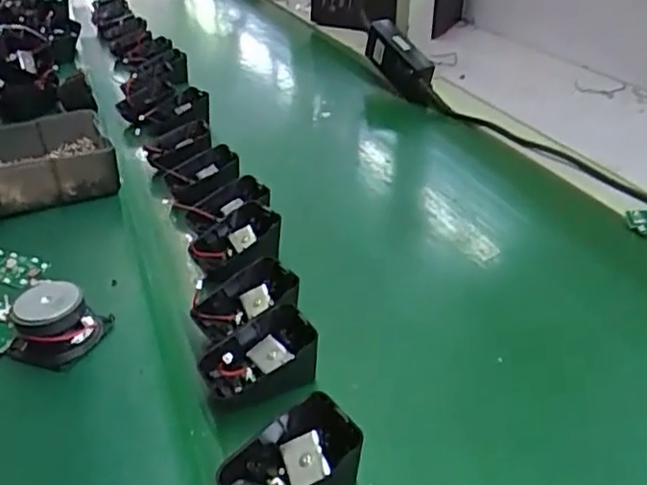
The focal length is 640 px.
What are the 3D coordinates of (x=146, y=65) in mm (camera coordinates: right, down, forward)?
(-249, -249, 902)

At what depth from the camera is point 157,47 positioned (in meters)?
0.916

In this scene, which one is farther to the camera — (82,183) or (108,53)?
(108,53)

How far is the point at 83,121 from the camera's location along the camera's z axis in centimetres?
64.8

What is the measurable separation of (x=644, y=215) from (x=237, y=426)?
15.50 inches

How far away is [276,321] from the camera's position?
1.302ft

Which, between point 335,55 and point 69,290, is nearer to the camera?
point 69,290

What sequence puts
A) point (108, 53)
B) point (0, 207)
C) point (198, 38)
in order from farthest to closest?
1. point (198, 38)
2. point (108, 53)
3. point (0, 207)

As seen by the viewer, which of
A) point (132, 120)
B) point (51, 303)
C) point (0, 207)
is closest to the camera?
point (51, 303)

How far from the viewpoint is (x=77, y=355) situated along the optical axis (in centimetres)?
40.7

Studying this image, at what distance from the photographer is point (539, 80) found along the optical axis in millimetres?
1098

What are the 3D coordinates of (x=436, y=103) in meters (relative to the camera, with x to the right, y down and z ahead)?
(0.138, -0.170, 0.788)

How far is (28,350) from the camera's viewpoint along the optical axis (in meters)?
0.409

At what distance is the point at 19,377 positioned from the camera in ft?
1.321

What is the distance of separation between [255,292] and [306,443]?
13.6cm

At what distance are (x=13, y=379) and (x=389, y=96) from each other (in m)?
0.585

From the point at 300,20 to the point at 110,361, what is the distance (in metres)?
1.038

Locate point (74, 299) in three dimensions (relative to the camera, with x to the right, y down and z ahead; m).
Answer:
(-0.159, 0.036, 0.409)

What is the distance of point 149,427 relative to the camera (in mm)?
373

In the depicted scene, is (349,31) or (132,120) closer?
(132,120)

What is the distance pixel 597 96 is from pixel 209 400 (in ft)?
2.273

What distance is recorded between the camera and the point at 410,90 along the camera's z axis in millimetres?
838

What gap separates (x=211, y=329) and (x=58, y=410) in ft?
0.347
